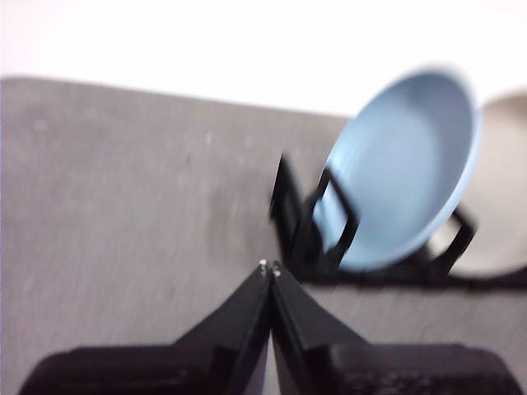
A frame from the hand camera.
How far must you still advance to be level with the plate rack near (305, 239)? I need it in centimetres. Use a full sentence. The plate rack near (305, 239) lies ahead of the gripper tips, along the gripper axis, by 18.3 centimetres.
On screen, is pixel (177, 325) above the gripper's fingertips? No.
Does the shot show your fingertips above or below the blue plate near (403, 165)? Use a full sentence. The fingertips appear below the blue plate near (403, 165) in the shot.
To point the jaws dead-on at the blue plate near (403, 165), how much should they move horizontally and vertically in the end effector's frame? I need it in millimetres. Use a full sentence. To line the gripper up with the blue plate near (403, 165) in its own frame, it should move 133 millimetres to the right and 29 millimetres down.
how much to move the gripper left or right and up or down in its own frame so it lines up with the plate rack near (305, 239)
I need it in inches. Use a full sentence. To line the gripper up with the plate rack near (305, 239) in its own frame, it should move 1.3 inches to the right and 3.1 inches down.
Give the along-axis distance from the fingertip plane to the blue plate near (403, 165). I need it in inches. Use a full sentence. The forward offset of the blue plate near (403, 165) from the gripper's fingertips along the tool axis is 9.7 inches.
